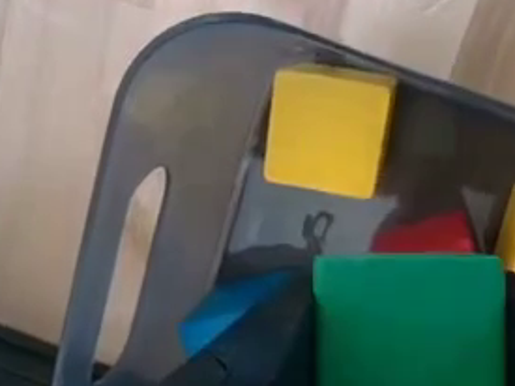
If this photo were flipped top to bottom, which half would the green cube @ (412,306) appear in, left or right?
Options: right | left
right
To turn away from the green cube @ (412,306), should the wrist camera pan left or right?
Options: left | right
left
